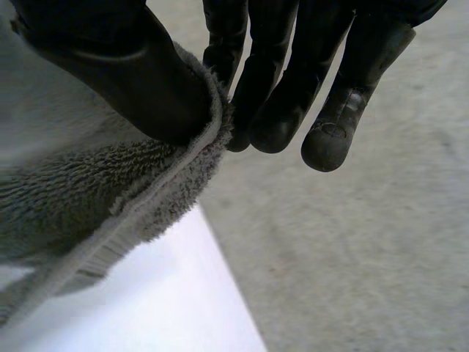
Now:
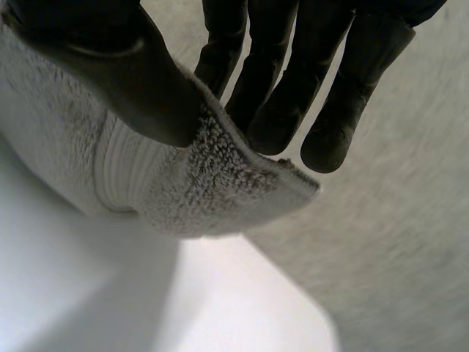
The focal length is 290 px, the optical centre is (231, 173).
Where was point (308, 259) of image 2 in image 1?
[277, 317]
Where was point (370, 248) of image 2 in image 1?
[332, 332]
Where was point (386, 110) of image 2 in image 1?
[391, 222]
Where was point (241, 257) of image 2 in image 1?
[220, 292]
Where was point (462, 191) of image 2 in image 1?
[433, 322]
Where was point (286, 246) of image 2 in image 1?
[262, 297]
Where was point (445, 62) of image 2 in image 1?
[461, 204]
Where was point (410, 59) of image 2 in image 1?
[431, 187]
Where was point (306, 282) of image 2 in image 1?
[268, 334]
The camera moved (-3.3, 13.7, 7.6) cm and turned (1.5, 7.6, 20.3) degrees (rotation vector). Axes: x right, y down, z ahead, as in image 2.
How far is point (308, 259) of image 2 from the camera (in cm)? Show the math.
In image 1: (277, 317)
Lens distortion: small
Corrected for the turn = (277, 317) rotated by (-1.5, -7.6, -20.3) degrees = (287, 305)
Parallax in y = 305 − 259 = 46 px
Pixels from centre = 305 − 173 = 132 px
Depth = (focal length × move down − pixels from centre × move ahead) / parallax = (290 × 13.7 − 132 × 7.6) / 46 = (3973 − 1003.2) / 46 = 2969.8 / 46 = 64.6 cm
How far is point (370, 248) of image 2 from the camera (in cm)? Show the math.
In image 1: (332, 332)
Lens distortion: small
Corrected for the turn = (332, 332) rotated by (-1.5, -7.6, -20.3) degrees = (340, 297)
Parallax in y = 297 − 248 = 49 px
Pixels from centre = 297 − 173 = 124 px
Depth = (focal length × move down − pixels from centre × move ahead) / parallax = (290 × 13.7 − 124 × 7.6) / 49 = (3973 − 942.4) / 49 = 3030.6 / 49 = 61.8 cm
